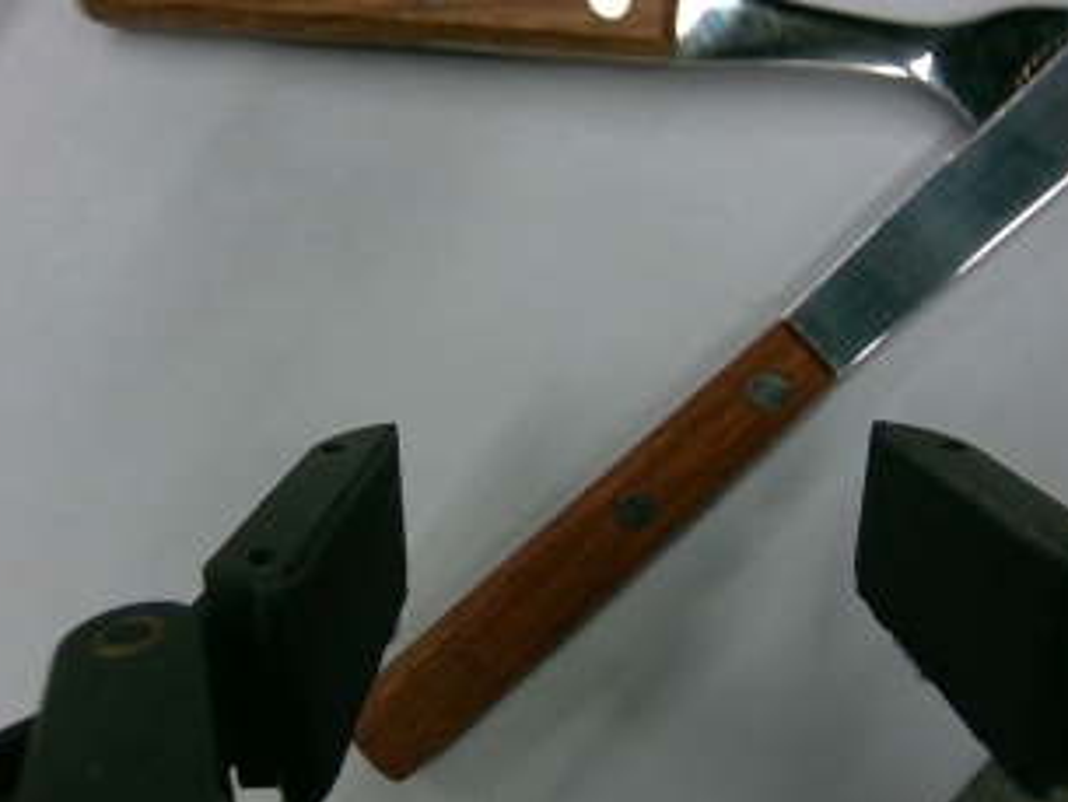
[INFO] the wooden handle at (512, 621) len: 10 cm
